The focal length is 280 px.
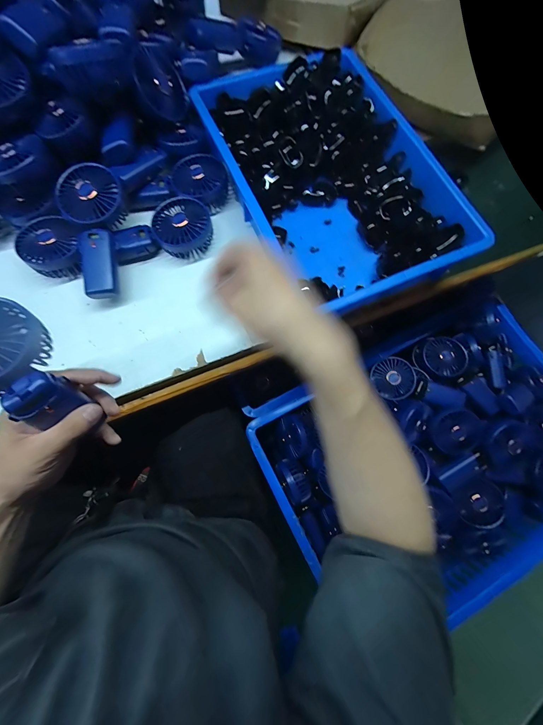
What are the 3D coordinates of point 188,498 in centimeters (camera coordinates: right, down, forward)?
(-13.2, 21.6, 45.1)

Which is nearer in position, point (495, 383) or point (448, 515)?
point (448, 515)

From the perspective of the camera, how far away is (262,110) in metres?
0.462

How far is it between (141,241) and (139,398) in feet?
0.762

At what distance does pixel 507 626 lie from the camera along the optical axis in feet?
1.968

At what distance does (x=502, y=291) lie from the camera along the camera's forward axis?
49.75 inches

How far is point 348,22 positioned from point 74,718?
0.946 meters

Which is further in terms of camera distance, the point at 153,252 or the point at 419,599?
the point at 153,252

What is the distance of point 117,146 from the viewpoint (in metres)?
0.403

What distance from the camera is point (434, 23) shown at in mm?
637

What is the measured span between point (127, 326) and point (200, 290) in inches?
4.63

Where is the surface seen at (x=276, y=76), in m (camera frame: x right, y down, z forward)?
(0.008, -0.467, 0.464)

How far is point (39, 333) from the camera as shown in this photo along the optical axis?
0.253 m

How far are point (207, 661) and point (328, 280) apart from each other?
1.430ft

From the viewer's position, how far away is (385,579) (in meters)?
0.208

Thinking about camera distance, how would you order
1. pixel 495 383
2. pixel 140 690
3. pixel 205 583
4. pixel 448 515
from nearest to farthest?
pixel 140 690 < pixel 205 583 < pixel 448 515 < pixel 495 383

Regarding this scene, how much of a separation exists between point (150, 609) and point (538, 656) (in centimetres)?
74.7

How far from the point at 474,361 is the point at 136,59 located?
801mm

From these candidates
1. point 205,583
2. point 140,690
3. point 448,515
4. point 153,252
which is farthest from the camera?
point 448,515

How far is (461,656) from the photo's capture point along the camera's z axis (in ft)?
1.959

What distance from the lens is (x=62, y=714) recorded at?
0.164 metres

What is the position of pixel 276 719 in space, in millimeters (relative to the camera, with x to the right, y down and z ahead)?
(3, 197, 156)

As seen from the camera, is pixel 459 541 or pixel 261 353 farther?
pixel 459 541
